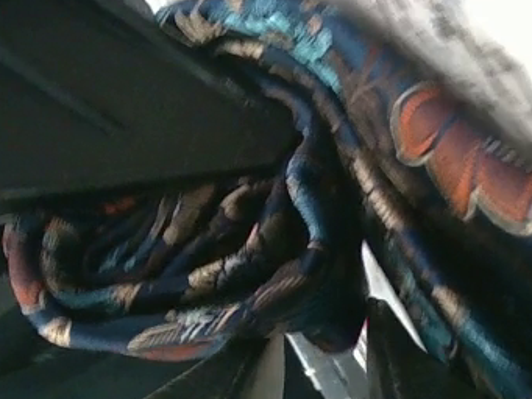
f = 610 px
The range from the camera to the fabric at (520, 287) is 79 mm.
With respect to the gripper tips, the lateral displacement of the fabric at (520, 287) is 28 mm to the right.
